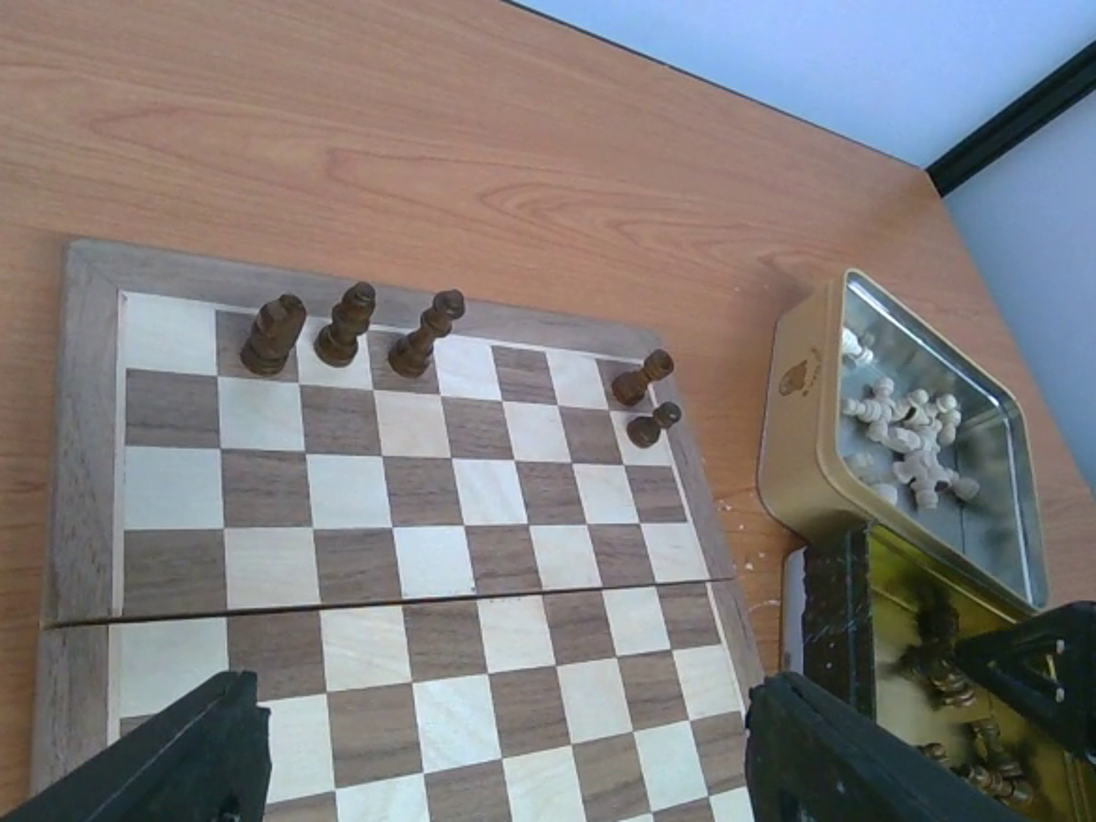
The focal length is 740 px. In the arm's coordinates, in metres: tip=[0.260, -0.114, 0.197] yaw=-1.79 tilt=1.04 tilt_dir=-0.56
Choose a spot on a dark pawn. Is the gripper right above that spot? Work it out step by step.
Dark pawn: pixel (336, 346)
Where the gripper would land: (248, 803)
Error right in the picture ≈ 0.005 m
Error up in the picture ≈ 0.165 m
Picture right, in the arm's axes = (cos(yaw), sin(yaw)) = (cos(-1.79), sin(-1.79)) = (-0.217, -0.976)
Picture up, in the arm's axes = (-sin(yaw), cos(yaw)) = (0.976, -0.217)
Move = error right × picture right + error up × picture up = 0.005 × (-0.217, -0.976) + 0.165 × (0.976, -0.217) = (0.160, -0.041) m
New position = tip + move = (0.260, -0.114) + (0.160, -0.041) = (0.420, -0.155) m
Length of the move = √(0.160² + (-0.041)²) = 0.165 m
Lined up (within 0.02 m)? 0.165 ≥ 0.02, so no
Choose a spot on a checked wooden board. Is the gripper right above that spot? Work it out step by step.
Checked wooden board: pixel (477, 599)
Where the gripper would land: (248, 803)
Error right in the picture ≈ 0.074 m
Error up in the picture ≈ 0.075 m
Picture right, in the arm's axes = (cos(yaw), sin(yaw)) = (cos(-1.79), sin(-1.79)) = (-0.217, -0.976)
Picture up, in the arm's axes = (-sin(yaw), cos(yaw)) = (0.976, -0.217)
Move = error right × picture right + error up × picture up = 0.074 × (-0.217, -0.976) + 0.075 × (0.976, -0.217) = (0.057, -0.088) m
New position = tip + move = (0.260, -0.114) + (0.057, -0.088) = (0.317, -0.202) m
Length of the move = √(0.057² + (-0.088)²) = 0.105 m
Lined up (within 0.02 m)? 0.105 ≥ 0.02, so no
